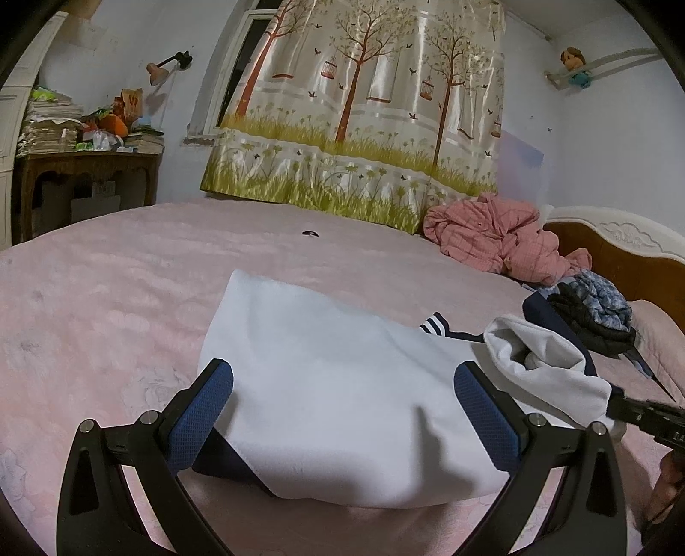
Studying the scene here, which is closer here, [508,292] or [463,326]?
[463,326]

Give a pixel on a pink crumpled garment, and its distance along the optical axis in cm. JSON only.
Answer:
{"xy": [496, 235], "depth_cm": 100.3}

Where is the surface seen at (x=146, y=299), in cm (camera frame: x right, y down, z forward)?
(-21.1, 1.4, 23.0)

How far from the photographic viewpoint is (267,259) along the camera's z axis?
0.47 meters

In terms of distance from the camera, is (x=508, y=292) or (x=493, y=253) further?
(x=493, y=253)

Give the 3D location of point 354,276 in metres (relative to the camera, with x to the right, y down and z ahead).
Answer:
(0.027, -0.018, 0.498)

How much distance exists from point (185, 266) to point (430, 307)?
1.351 ft

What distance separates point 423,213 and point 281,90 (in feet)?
3.02

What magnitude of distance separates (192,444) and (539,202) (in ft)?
6.24

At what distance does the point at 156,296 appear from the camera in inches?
9.61

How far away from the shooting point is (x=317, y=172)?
118.9 cm

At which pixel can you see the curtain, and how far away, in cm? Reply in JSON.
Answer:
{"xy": [363, 107], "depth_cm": 106.7}

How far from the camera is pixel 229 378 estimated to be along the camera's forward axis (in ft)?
0.35

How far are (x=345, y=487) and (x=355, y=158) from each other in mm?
1289

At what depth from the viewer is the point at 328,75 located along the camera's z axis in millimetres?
974

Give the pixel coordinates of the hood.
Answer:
(543,368)

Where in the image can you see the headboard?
[620,231]

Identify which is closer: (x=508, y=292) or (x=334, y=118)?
(x=508, y=292)

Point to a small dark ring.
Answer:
[311,233]

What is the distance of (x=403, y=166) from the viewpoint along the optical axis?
1149mm

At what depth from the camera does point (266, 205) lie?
1.07 m

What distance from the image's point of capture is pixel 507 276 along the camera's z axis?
977 millimetres

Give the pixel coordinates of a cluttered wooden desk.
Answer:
(86, 167)
